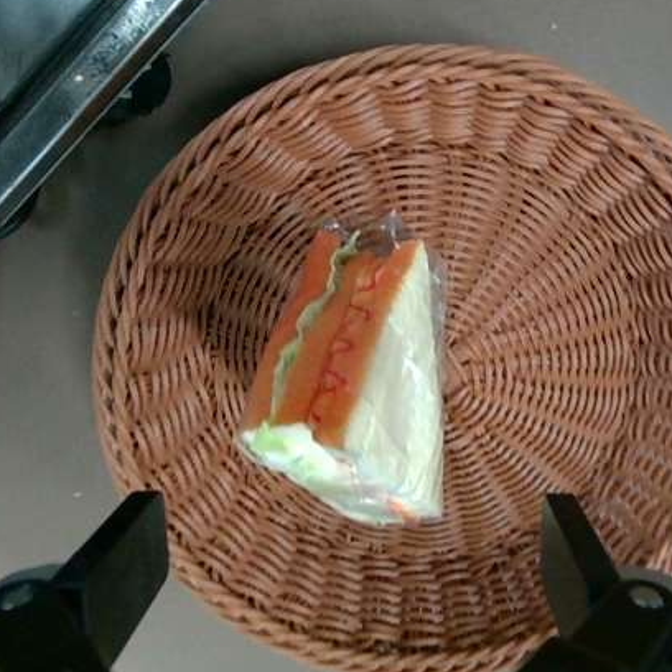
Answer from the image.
Is the sandwich near (350,381) less than 3 cm from where the fingers end? Write 1 for yes and 0 for no. 0
